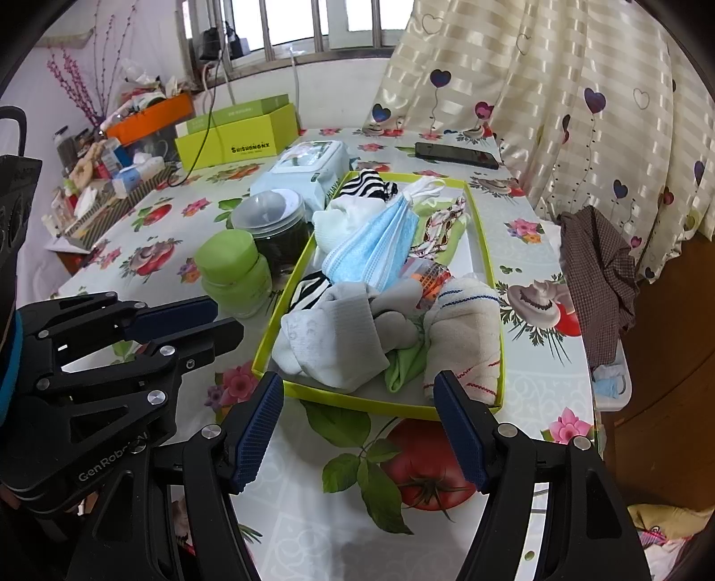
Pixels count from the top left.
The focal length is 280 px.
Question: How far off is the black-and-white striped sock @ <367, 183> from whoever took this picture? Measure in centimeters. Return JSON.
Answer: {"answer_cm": 27.0}

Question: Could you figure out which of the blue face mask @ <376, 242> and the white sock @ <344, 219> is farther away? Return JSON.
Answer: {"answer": "white sock"}

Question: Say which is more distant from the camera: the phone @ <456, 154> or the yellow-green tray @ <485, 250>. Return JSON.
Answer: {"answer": "phone"}

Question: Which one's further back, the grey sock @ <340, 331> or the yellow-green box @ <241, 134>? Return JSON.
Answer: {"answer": "yellow-green box"}

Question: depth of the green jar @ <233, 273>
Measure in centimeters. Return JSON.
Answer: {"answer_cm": 19.0}

